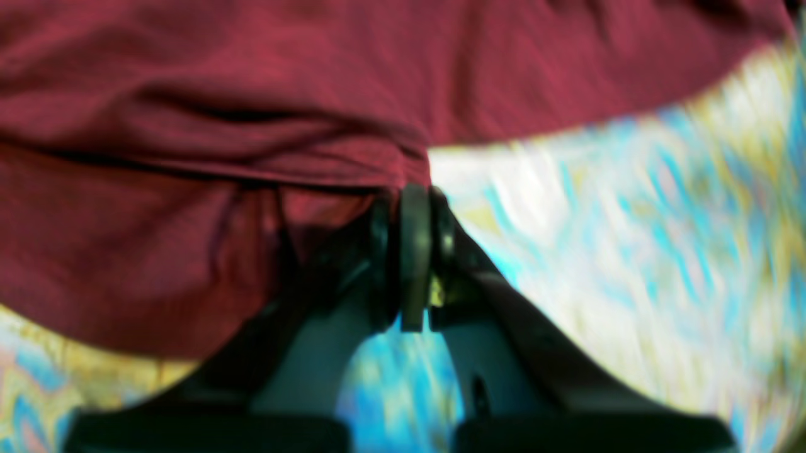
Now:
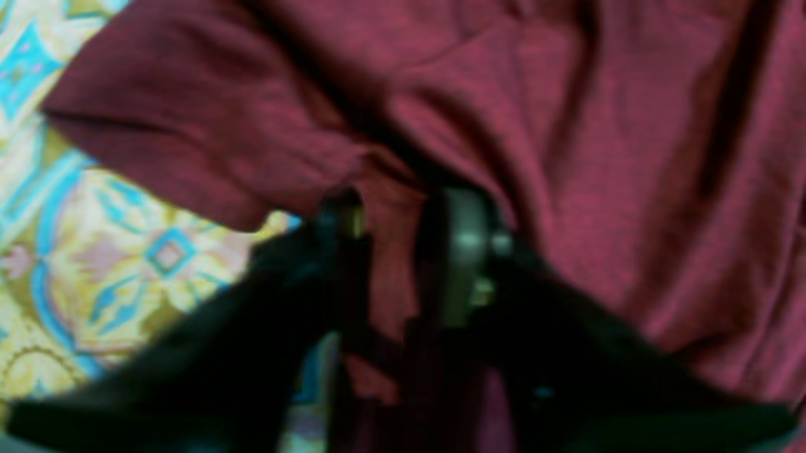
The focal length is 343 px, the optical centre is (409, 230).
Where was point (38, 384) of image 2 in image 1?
out of view
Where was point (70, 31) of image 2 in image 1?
out of view
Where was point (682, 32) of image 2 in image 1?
out of view
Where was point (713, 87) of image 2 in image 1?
out of view
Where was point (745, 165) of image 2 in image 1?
out of view
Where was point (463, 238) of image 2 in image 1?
moved
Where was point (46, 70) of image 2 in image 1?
out of view
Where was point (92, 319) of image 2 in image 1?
out of view
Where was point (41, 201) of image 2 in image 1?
out of view
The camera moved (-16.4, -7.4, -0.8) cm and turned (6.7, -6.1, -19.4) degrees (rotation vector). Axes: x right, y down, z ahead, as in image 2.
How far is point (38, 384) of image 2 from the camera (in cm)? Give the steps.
Same point in image 1: out of view, so can't triangulate
Depth: about 10.7 cm
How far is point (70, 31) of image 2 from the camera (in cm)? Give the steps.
Same point in image 1: out of view, so can't triangulate
Depth: about 11.4 cm
